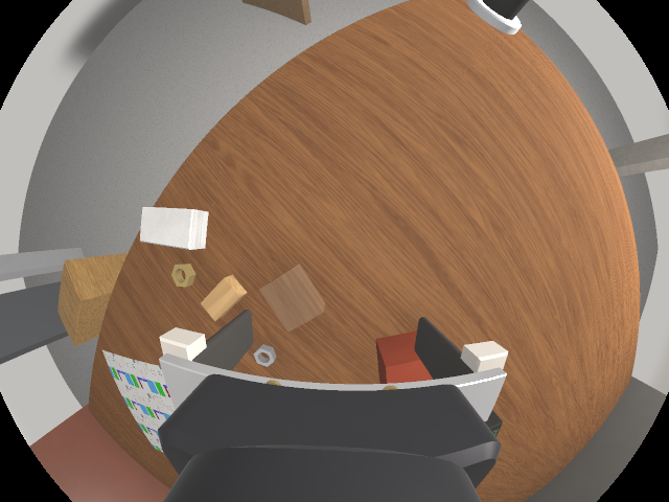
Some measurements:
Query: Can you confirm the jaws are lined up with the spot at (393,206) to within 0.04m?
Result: nope
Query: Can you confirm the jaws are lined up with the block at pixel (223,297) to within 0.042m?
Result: nope
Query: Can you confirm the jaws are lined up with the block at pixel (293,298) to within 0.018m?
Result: nope
